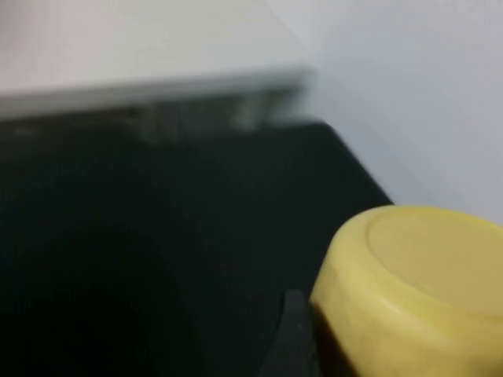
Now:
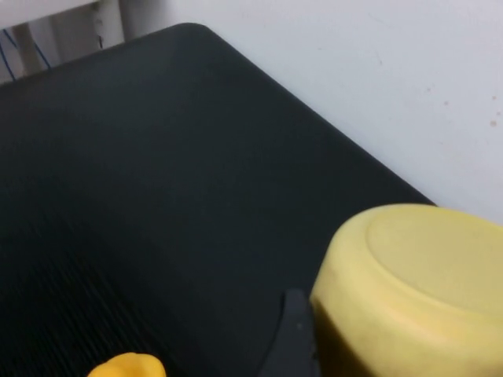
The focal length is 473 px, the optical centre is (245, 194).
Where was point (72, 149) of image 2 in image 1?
[206, 212]
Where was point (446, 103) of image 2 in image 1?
out of view
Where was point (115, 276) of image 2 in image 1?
[225, 326]
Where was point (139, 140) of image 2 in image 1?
[258, 217]
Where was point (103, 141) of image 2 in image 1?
[230, 211]
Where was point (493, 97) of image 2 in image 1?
out of view
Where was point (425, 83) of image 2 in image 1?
out of view
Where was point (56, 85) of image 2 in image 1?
[201, 155]
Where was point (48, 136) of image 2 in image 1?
[190, 197]
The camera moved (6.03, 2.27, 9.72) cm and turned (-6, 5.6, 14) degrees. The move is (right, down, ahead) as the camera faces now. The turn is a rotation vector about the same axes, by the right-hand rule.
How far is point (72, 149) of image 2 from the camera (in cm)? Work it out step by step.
In image 1: (206, 212)
Lens distortion: small
With the camera's turn undone = (206, 212) rotated by (6, -5.6, -14) degrees = (159, 177)
Disparity in x = 159 - 72 = 87 px
Pixels from centre = 159 - 245 = -86 px
Depth = (focal length * move right - pixels from centre * move ahead) / disparity = (473 * 6.03 - (-86) * 9.72) / 87 = (2852.19 - (-835.92)) / 87 = 3688.11 / 87 = 42.4 cm
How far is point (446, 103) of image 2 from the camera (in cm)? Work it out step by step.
In image 1: out of view, so can't triangulate
Estimated depth: about 39.6 cm
